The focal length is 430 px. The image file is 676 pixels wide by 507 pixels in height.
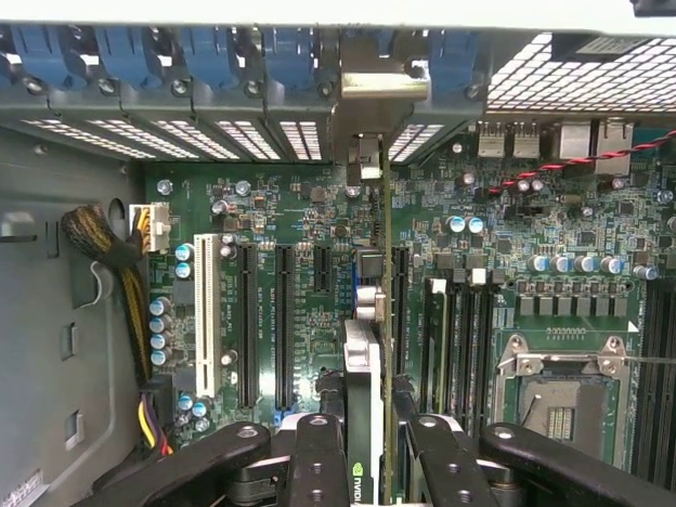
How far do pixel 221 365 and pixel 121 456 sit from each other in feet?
0.218

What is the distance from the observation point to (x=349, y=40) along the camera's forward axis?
0.111 m

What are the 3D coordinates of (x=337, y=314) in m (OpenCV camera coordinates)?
(0.000, 0.034, 0.233)

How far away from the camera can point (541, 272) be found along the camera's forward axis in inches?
9.14

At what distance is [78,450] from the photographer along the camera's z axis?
7.12 inches

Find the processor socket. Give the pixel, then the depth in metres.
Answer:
[562,397], 0.236 metres

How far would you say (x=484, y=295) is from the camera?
22.8 centimetres

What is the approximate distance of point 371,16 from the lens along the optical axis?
0.078m

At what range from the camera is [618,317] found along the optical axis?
23.5cm

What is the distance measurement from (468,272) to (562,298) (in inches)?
2.16

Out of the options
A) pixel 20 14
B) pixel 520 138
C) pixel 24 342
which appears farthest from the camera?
pixel 520 138

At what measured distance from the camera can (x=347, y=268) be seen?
23.1 cm

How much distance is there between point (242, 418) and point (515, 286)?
0.553 feet

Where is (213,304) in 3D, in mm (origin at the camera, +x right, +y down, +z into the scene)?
(-65, 27, 224)

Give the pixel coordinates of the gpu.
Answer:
[365,353]

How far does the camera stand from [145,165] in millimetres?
227

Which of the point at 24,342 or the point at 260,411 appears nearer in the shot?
the point at 24,342

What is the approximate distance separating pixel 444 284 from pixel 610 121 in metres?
0.108

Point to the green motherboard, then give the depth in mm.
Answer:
(308, 212), 230 mm

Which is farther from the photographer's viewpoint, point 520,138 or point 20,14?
point 520,138
